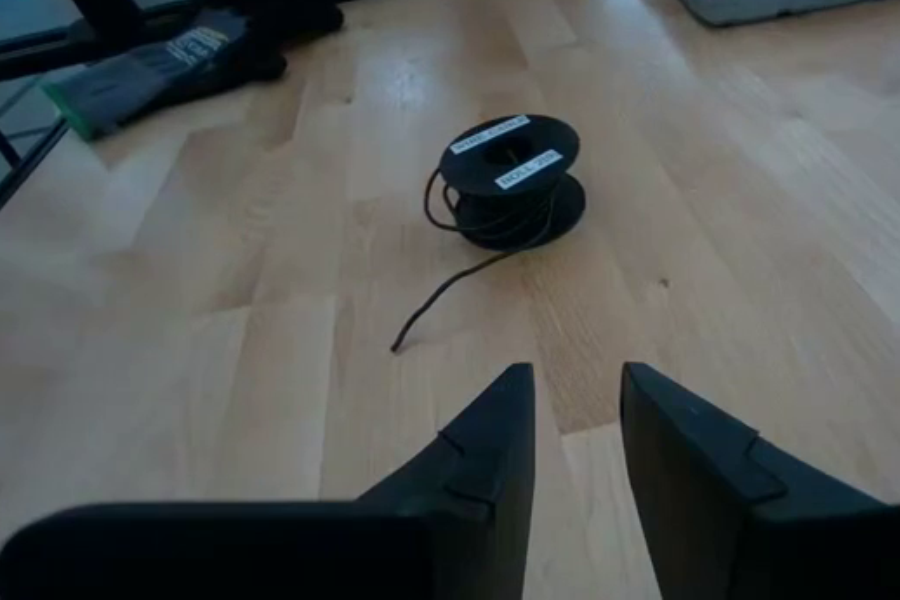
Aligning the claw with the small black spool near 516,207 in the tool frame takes 0.015 metres left and 0.001 metres up.
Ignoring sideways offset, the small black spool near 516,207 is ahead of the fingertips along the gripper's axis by 0.155 metres.
